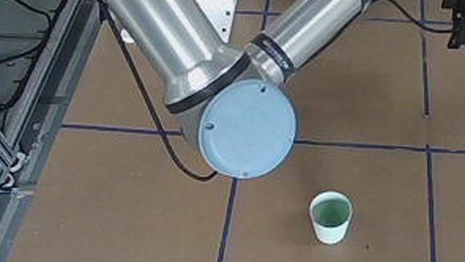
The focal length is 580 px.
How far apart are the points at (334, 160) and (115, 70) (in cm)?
56.9
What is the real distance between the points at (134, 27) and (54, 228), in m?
0.640
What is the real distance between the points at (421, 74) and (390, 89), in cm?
8.8
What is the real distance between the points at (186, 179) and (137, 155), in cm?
12.6
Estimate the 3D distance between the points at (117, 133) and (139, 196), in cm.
17.9
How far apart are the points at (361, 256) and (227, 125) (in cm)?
52.6
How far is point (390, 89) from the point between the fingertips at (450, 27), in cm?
29.0
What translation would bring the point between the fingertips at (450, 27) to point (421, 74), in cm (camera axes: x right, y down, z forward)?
0.0, 4.4, 29.4
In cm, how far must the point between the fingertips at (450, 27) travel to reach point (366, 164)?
32.7
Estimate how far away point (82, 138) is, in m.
1.253
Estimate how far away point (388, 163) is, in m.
1.218
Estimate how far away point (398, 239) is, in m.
1.116
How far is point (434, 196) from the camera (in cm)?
117.0
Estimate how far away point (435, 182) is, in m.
1.186
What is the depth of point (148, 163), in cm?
121.8
